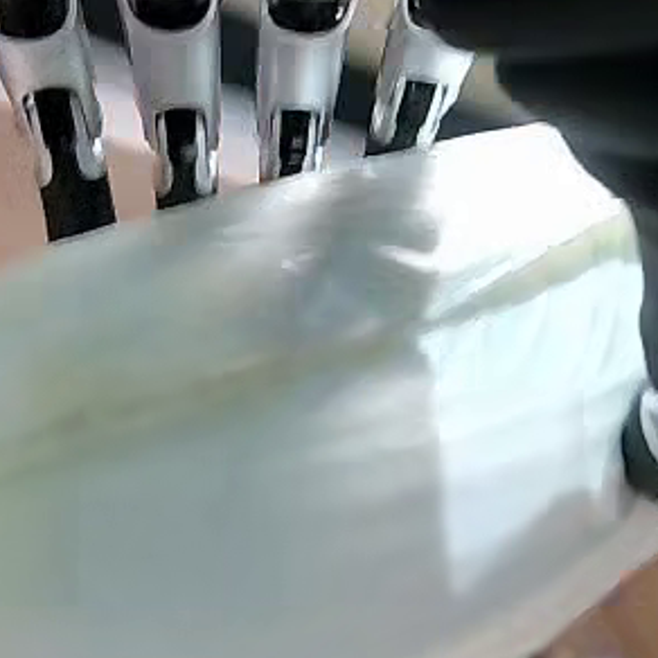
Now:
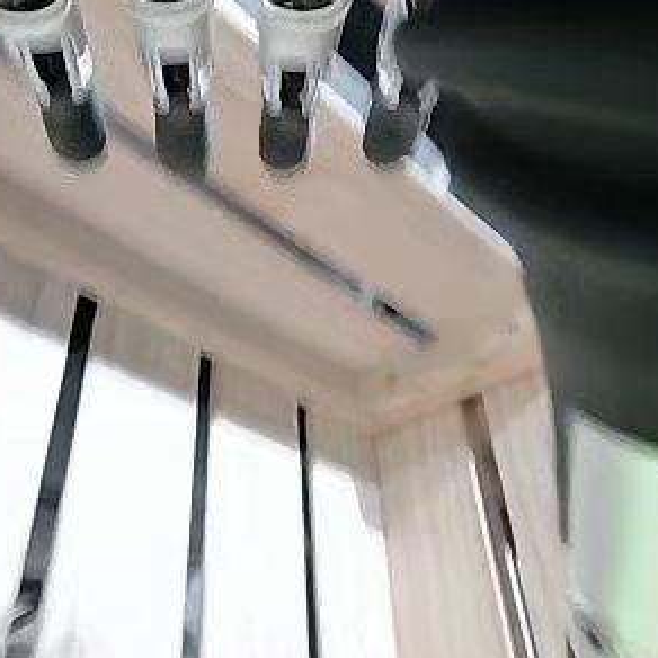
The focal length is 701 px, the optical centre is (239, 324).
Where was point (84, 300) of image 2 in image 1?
hidden
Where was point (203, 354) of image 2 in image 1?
hidden
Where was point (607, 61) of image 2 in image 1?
on the gripper
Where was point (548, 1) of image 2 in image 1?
on the gripper
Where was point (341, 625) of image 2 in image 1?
out of view
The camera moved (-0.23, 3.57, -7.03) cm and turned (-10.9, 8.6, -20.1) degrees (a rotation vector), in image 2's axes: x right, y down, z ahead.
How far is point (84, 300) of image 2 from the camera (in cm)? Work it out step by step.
In image 1: hidden, so can't triangulate
Depth ≈ 36.7 cm
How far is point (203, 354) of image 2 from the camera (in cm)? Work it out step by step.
In image 1: hidden, so can't triangulate
Depth ≈ 41.0 cm
